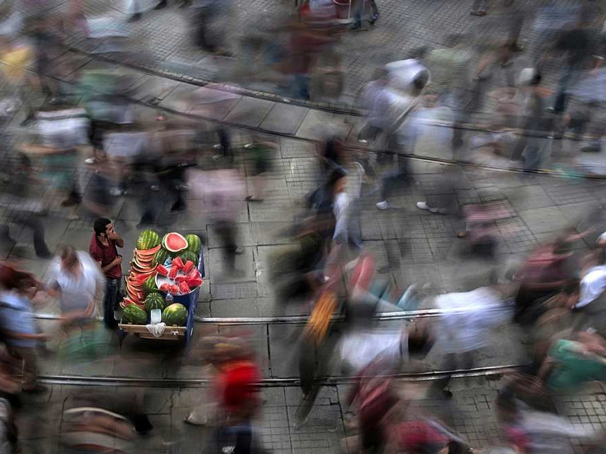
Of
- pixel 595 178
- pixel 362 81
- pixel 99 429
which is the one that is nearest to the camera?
pixel 99 429

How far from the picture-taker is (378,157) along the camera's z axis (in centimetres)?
1031

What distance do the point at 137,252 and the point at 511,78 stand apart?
8204 mm

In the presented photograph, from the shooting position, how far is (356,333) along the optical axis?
21.5 feet

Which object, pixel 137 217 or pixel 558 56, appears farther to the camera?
pixel 558 56

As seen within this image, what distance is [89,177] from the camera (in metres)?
9.71

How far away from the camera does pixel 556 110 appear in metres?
11.3

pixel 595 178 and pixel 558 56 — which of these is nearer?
pixel 595 178

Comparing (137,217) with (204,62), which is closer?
(137,217)

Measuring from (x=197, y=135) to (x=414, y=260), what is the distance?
11.6 feet

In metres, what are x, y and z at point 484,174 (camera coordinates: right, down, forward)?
(2.91, -0.84, 10.34)

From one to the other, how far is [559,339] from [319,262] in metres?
2.80

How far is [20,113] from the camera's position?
10.9 m

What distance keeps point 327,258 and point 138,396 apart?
267 centimetres

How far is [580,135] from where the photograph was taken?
11200mm

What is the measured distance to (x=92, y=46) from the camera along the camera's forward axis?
12.5 metres

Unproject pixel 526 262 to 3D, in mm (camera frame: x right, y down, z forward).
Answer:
(2578, 413, 7454)

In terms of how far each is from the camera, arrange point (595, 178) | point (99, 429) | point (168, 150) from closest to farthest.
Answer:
point (99, 429) → point (168, 150) → point (595, 178)

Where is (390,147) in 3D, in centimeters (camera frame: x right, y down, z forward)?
(134, -121, 984)

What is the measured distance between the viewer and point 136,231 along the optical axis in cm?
898

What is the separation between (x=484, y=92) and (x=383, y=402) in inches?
314

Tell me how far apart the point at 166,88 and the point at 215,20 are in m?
2.66

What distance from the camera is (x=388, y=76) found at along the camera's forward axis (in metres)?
10.1
